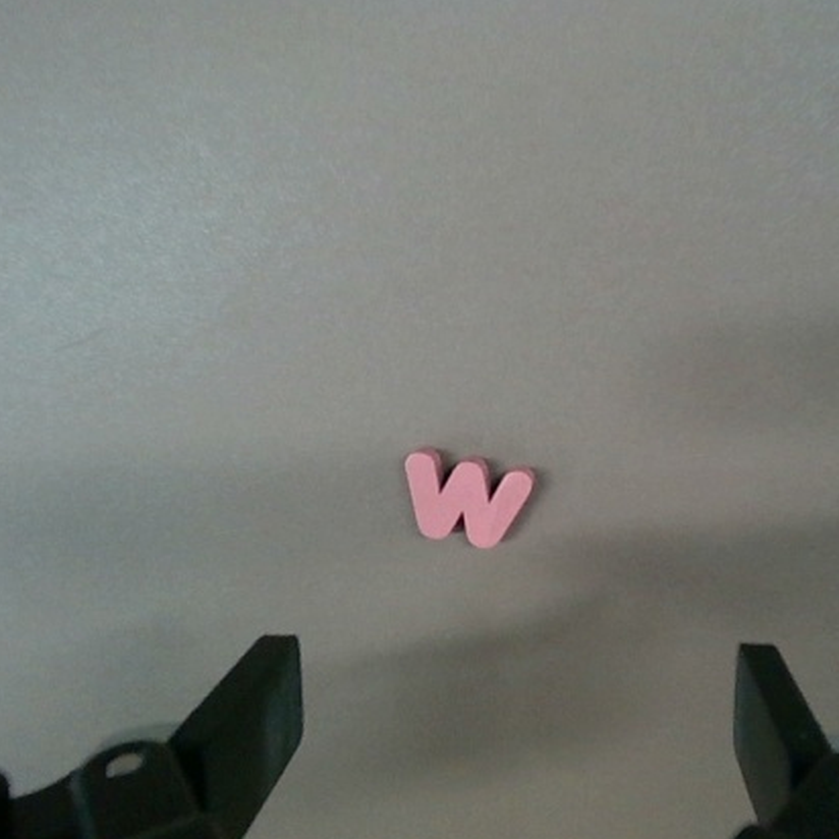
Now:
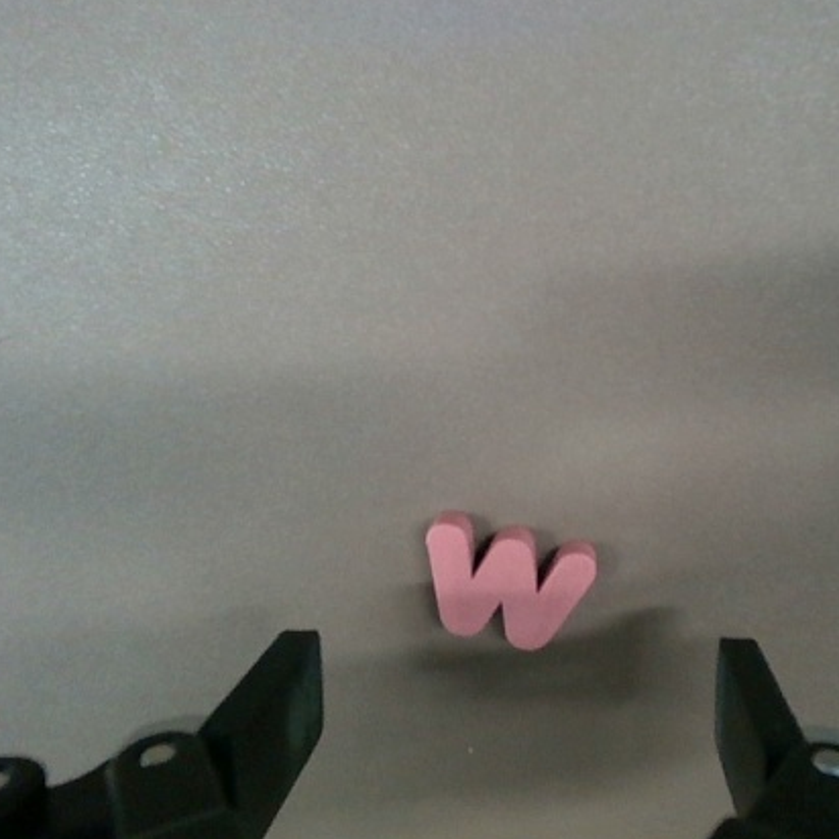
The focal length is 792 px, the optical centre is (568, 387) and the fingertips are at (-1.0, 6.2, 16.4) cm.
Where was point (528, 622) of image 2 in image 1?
[483, 525]
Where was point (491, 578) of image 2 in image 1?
[454, 494]
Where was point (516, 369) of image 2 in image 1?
[467, 337]
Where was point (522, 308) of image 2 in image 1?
[470, 292]
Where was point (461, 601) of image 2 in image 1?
[432, 511]
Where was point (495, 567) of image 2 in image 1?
[457, 485]
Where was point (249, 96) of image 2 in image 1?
[267, 149]
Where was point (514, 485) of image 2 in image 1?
[470, 424]
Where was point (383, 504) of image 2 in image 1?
[373, 442]
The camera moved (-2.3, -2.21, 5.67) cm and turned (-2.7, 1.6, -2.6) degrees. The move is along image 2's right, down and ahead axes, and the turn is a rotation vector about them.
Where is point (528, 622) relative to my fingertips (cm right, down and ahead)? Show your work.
Same point in image 1: (483, 525)
Lens distortion: small
With the camera's turn undone = (483, 525) rotated by (2.7, -1.6, 2.6) degrees = (456, 483)
Parallax in y = 483 - 622 = -139 px
Pixels from centre = 483 - 387 = 96 px
Depth = (focal length · move down - pixels from centre · move ahead) / parallax = (792 · (-2.21) - 96 · 5.67) / (-139) = (-1750.32 - 544.32) / (-139) = -2294.64 / (-139) = 16.5 cm
Right of the camera = (x - centre x) · depth / focal length = (528 - 568) · 16.5 / 792 = -0.8 cm
Down from the camera = (y - centre y) · depth / focal length = (622 - 387) · 16.5 / 792 = 4.9 cm
From the fingertips = (right, down, depth) - fingertips = (-0.8, 4.9, 16.5) - (-1.0, 6.2, 16.4) = (0.2, -1.3, 0.1) cm
Between the fingers? maybe
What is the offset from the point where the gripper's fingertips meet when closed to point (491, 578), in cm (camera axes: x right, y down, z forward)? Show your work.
Same point in image 1: (454, 494)
Lens distortion: small
With the camera's turn undone = (454, 494) rotated by (2.7, -1.6, 2.6) degrees = (428, 451)
Parallax in y = 451 - 578 = -127 px
Pixels from centre = 451 - 387 = 64 px
Depth = (focal length · move down - pixels from centre · move ahead) / parallax = (792 · (-2.21) - 64 · 5.67) / (-127) = (-1750.32 - 362.88) / (-127) = -2113.2 / (-127) = 16.6 cm
Right of the camera = (x - centre x) · depth / focal length = (491 - 568) · 16.6 / 792 = -1.6 cm
Down from the camera = (y - centre y) · depth / focal length = (578 - 387) · 16.6 / 792 = 4.0 cm
From the fingertips = (right, down, depth) - fingertips = (-1.6, 4.0, 16.6) - (-1.0, 6.2, 16.4) = (-0.6, -2.2, 0.2) cm
Between the fingers? no
